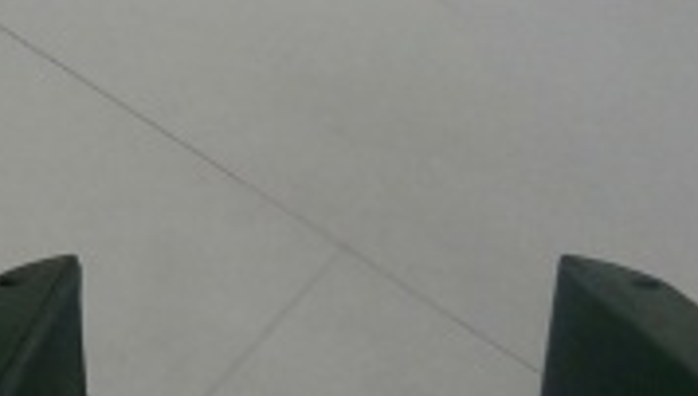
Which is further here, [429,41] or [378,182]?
[429,41]

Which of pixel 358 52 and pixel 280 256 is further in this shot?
pixel 358 52

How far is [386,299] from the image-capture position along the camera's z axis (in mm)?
164

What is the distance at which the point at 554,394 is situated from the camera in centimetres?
10.0

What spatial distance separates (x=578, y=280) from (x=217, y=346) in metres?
0.081

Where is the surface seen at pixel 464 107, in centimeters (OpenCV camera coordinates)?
(2.4, -1.9, 19.3)

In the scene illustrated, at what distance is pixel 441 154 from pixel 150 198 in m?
0.062

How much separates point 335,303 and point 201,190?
3.9cm

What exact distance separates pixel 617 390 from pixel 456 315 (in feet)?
0.247

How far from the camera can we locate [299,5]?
21.1cm

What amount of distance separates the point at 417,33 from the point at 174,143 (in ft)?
0.207

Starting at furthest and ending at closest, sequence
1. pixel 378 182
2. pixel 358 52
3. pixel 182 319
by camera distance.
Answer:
pixel 358 52 > pixel 378 182 > pixel 182 319

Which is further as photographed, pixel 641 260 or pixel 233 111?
pixel 233 111

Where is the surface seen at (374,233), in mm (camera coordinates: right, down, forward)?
(5, 7, 173)

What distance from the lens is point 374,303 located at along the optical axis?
16.4cm

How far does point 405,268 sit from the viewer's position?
16.8 cm

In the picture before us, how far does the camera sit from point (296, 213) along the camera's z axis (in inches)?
6.90

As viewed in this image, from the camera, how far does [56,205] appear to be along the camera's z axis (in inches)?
6.87

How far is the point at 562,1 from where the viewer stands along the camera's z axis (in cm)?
21.4

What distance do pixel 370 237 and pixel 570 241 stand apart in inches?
1.53

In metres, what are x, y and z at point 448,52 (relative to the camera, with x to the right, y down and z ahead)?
(0.022, -0.033, 0.203)

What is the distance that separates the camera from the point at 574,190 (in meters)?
0.181

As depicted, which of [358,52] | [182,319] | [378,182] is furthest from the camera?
[358,52]
